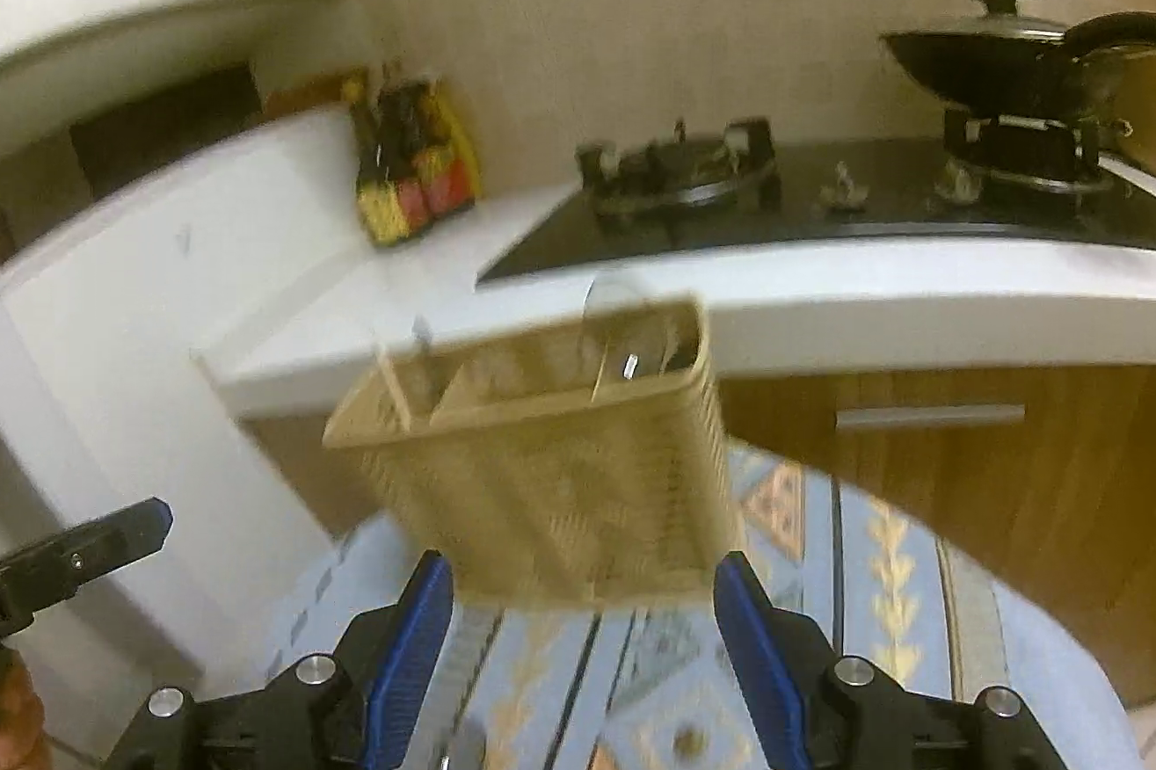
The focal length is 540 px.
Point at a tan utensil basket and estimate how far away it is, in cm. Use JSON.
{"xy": [556, 459], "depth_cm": 21.8}
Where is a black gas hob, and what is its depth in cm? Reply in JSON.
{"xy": [786, 192], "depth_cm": 43.5}
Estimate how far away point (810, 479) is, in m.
0.311
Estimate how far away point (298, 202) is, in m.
0.621
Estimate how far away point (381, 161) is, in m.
0.656
